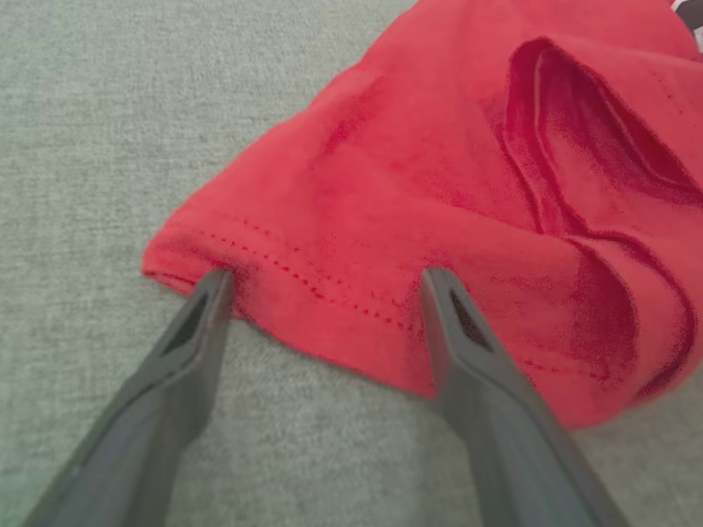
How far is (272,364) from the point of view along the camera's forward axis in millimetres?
98

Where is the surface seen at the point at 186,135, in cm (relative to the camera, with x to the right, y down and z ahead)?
(-4.4, -3.5, 13.3)

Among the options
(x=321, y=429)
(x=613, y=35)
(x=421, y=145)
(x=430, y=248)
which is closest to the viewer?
(x=321, y=429)

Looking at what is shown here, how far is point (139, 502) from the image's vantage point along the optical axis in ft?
0.210

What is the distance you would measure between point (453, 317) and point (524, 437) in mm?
26

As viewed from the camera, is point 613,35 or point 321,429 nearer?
point 321,429

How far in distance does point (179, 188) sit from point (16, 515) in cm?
7.5

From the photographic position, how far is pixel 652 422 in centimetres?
10.7

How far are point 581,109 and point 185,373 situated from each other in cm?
12.5

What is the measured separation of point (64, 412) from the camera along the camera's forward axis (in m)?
0.084

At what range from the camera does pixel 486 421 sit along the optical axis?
0.077 meters

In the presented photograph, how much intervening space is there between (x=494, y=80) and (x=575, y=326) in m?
0.083

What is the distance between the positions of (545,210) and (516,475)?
0.081 meters

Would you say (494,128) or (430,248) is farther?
(494,128)

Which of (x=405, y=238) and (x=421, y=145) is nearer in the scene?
(x=405, y=238)

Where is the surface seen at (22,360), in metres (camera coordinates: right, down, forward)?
(-0.060, 0.018, 0.088)

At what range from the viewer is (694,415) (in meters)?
0.110

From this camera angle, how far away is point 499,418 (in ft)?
0.245

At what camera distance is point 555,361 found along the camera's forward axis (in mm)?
106

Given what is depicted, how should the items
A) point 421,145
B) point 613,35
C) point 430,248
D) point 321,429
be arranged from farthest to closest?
point 613,35 → point 421,145 → point 430,248 → point 321,429

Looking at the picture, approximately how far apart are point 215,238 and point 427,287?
44mm

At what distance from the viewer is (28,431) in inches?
3.18

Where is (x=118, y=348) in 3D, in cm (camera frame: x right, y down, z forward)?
(-4.4, 1.6, 9.3)
